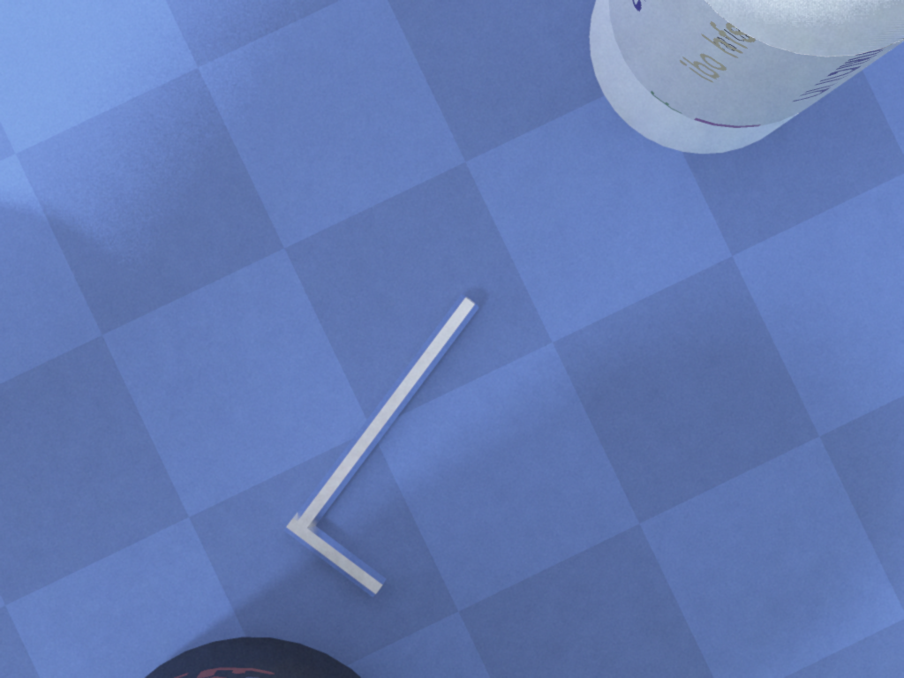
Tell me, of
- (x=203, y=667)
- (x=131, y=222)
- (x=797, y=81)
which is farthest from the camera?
(x=131, y=222)

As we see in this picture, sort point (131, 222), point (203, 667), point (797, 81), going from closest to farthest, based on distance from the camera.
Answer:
point (797, 81)
point (203, 667)
point (131, 222)

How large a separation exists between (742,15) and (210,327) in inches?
6.80

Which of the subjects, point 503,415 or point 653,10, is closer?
point 653,10

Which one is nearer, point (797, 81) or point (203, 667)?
point (797, 81)

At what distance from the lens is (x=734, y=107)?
306 millimetres

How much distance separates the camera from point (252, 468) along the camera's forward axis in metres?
0.36

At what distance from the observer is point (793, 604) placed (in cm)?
36.7

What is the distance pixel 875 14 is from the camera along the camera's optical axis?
0.23 meters

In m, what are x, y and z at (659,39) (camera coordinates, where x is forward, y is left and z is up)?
(0.292, -0.043, 0.062)

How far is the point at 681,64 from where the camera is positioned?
0.29 m

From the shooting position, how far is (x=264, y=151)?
367 mm

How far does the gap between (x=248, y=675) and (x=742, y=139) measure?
0.17 meters

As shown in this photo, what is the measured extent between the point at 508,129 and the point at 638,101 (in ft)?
0.13

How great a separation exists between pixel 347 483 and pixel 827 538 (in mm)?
125

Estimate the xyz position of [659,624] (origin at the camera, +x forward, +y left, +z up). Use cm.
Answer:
(36.6, -5.4, -7.4)

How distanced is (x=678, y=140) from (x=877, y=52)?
10.1 centimetres

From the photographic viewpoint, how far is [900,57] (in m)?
0.37

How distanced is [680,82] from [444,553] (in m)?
0.14

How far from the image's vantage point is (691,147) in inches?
14.23

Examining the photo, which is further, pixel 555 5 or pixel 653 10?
pixel 555 5

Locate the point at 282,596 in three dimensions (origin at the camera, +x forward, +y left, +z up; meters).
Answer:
(0.365, 0.043, -0.066)

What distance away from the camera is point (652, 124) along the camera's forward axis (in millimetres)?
352
